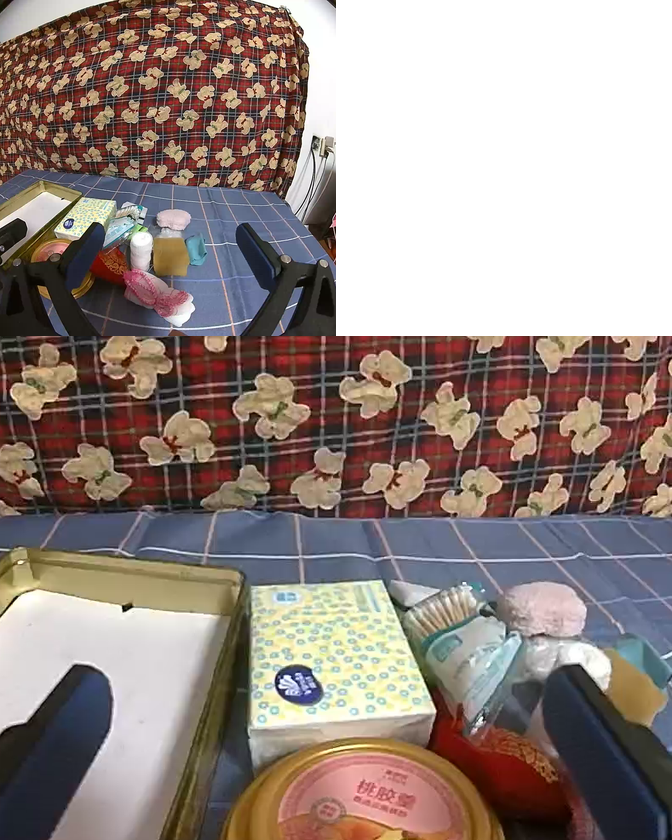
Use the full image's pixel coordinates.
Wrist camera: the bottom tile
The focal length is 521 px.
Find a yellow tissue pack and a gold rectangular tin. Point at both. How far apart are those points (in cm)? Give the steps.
Yellow tissue pack: at (330, 663), depth ≈ 26.9 cm
Gold rectangular tin: at (136, 573), depth ≈ 36.7 cm
Difference in the image plane ≈ 14.7 cm
Depth difference = 36.7 − 26.9 = 9.8 cm
Distance = √(difference in the image plane² + depth difference²) = √(14.7² + 9.8²) = 17.7 cm
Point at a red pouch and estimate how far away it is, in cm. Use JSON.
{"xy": [501, 764], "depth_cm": 21.0}
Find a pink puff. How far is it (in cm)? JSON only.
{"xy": [540, 610], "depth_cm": 35.4}
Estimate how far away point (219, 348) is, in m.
0.479
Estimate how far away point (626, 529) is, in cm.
60.3
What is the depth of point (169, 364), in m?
0.479
